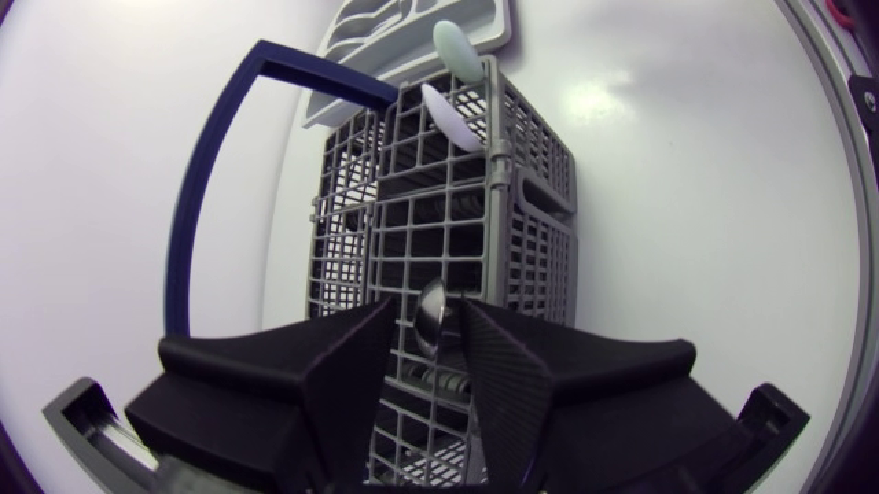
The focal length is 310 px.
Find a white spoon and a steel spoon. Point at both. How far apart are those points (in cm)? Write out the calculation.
White spoon: pixel (447, 110), depth ≈ 10.8 cm
Steel spoon: pixel (433, 309), depth ≈ 10.2 cm
Gap in the image plane ≈ 7.0 cm
Depth gap = 10.8 − 10.2 = 0.6 cm
Straight-line distance = √(gap in the image plane² + depth gap²) = √(7.0² + 0.6²) = 7.0 cm
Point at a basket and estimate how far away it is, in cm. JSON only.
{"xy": [536, 233], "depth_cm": 14.0}
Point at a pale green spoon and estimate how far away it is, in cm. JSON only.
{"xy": [460, 48], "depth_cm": 11.8}
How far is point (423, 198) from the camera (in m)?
0.143
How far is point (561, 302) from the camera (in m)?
0.164
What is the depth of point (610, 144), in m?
0.192
